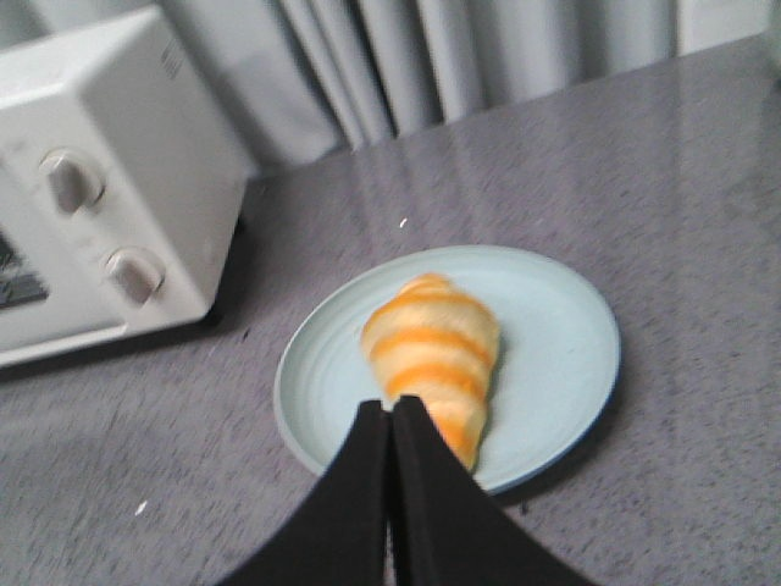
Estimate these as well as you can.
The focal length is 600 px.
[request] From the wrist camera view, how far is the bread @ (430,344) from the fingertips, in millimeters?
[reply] The bread @ (430,344) is located 212 millimeters from the end effector's fingertips.
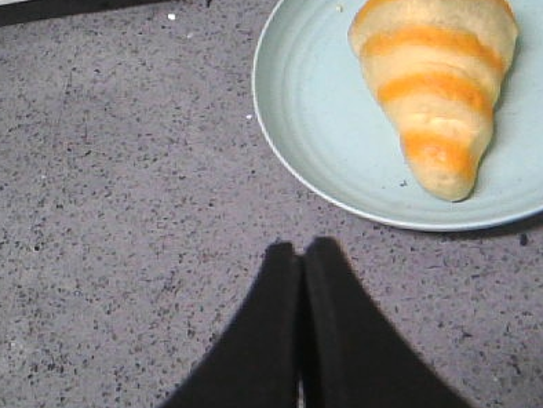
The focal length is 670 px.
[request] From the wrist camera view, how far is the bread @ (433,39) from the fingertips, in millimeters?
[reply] The bread @ (433,39) is located 221 millimeters from the end effector's fingertips.
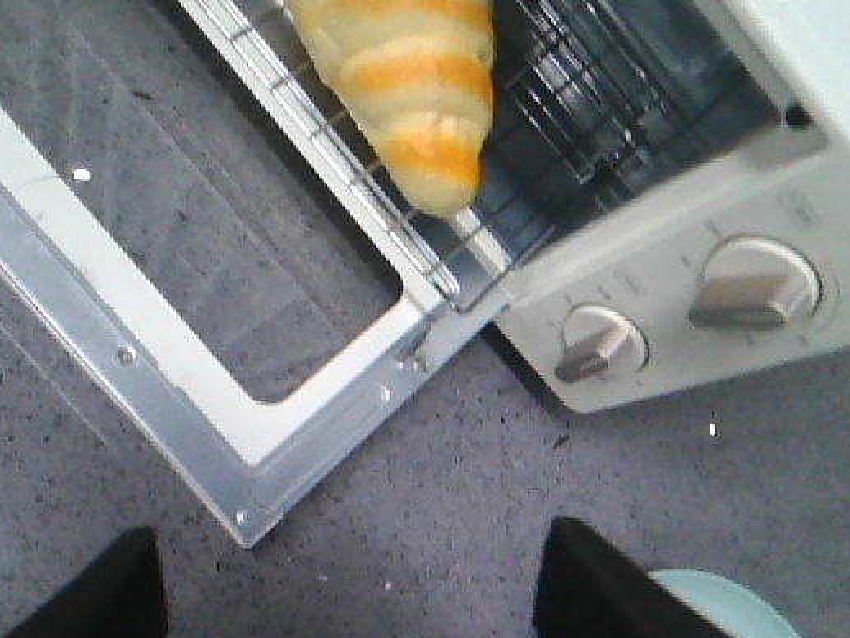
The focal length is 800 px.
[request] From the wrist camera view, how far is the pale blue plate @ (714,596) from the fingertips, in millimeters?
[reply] The pale blue plate @ (714,596) is located 340 millimeters from the end effector's fingertips.
